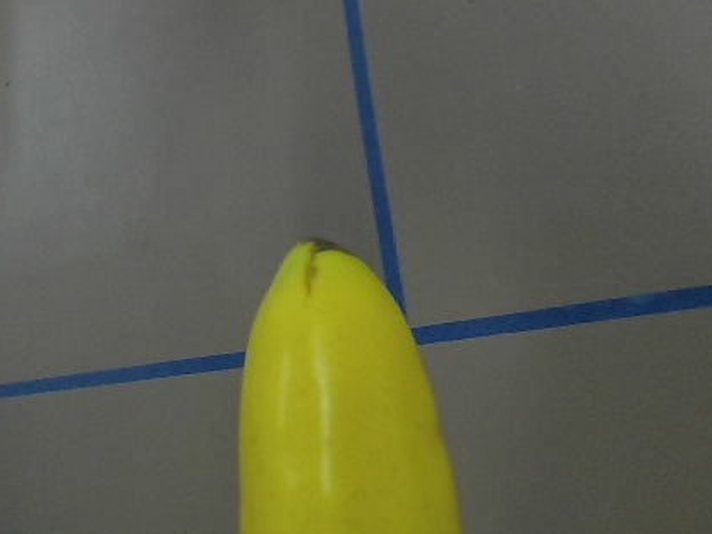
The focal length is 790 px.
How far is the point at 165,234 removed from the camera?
0.532 metres

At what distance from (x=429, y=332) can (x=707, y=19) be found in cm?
21.2

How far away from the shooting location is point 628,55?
417 mm

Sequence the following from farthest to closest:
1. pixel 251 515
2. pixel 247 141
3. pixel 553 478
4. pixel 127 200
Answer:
pixel 127 200
pixel 247 141
pixel 553 478
pixel 251 515

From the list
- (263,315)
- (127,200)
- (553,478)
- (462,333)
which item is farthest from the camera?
(127,200)

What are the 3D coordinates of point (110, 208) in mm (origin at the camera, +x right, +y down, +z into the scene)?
(-176, -42, 555)

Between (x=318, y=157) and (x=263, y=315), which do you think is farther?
(x=318, y=157)

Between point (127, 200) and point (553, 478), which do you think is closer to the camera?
point (553, 478)

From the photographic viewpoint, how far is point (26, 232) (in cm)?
58.8

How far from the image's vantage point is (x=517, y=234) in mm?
431

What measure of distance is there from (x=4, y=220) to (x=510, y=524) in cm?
43.2

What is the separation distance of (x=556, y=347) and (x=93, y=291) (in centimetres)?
31.9

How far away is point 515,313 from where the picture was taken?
0.427 m

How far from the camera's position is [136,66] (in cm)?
56.1

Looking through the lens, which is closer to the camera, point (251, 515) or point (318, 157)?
point (251, 515)

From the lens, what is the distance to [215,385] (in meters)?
0.500

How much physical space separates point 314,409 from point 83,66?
512 millimetres

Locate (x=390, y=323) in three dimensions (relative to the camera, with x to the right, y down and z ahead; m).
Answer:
(0.007, 0.011, 0.164)

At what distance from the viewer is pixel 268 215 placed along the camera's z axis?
0.498 meters

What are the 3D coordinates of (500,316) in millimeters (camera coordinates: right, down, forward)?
(75, 26, 430)

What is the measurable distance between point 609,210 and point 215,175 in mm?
248

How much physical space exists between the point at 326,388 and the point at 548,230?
29.7cm

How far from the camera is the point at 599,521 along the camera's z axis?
0.399 meters
